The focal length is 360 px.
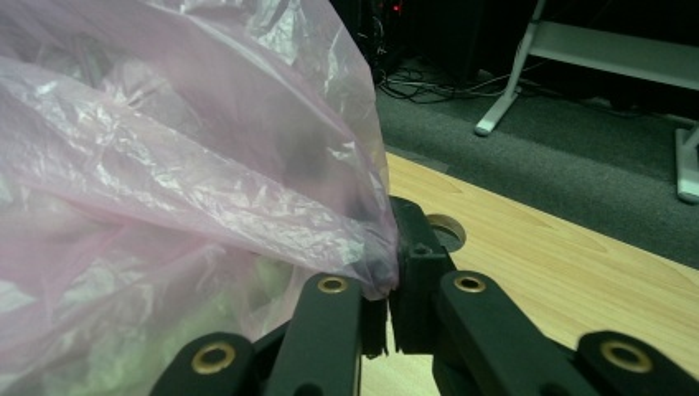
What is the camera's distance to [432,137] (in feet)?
5.213

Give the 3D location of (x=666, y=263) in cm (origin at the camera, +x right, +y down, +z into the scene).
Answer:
(29.0, 5.9, 32.5)

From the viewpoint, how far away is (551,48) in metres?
1.577

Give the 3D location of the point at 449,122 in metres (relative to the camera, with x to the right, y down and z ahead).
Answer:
(0.467, -0.349, 1.665)

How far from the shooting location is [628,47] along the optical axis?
144.7cm

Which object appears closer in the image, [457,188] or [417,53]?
[457,188]

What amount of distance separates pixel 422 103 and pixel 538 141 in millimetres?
559

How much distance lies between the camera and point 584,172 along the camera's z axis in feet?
4.667

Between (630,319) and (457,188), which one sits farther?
(457,188)

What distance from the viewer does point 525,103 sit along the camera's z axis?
1.790 metres

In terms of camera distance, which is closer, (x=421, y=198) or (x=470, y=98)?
(x=421, y=198)

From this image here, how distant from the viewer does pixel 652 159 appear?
1.484 meters

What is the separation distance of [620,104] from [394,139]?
1172 mm

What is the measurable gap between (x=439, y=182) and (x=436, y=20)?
5.089 ft

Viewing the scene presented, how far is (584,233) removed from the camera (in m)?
0.349

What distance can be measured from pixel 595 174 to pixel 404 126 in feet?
2.621

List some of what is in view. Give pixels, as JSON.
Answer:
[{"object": "crinkled bag", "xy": [165, 164]}]

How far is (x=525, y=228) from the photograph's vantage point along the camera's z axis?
35.3 cm
